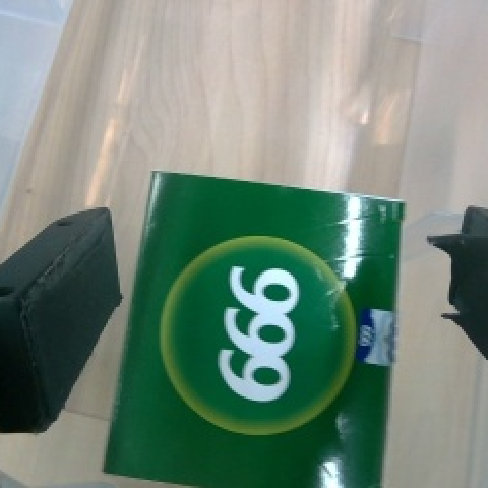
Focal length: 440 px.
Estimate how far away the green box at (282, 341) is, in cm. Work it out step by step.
Real size ≈ 7.3 cm
Endpoints: (131, 323), (391, 354)
Apparent size = √((391 - 131)² + (354 - 323)²) = 262 px
Distance from the camera = focal length · real size / apparent size = 440 · 7.3 / 262 = 12.3 cm
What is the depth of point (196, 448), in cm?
11.7
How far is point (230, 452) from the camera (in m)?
0.117
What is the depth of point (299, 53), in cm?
22.6
